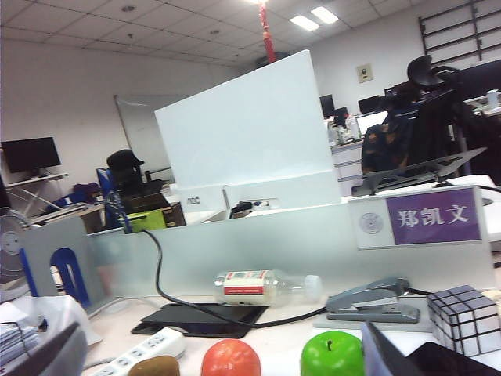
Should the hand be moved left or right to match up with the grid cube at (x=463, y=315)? right
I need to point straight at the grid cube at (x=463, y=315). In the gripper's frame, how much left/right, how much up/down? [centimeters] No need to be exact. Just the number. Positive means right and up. (24, -26)
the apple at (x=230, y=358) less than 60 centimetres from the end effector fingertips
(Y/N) Y.
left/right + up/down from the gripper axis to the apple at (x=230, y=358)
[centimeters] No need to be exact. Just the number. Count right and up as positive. (-2, -31)
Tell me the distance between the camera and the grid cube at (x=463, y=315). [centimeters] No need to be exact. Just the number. 41
